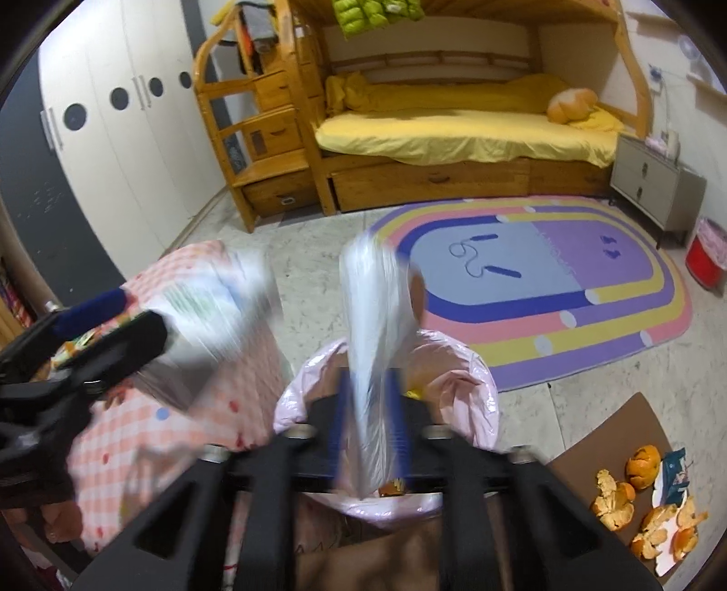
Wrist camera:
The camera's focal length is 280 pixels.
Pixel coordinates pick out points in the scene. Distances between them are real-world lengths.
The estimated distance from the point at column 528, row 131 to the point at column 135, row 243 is 82 inches.
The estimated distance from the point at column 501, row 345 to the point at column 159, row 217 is 73 inches.
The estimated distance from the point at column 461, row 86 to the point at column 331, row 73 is 41 inches.
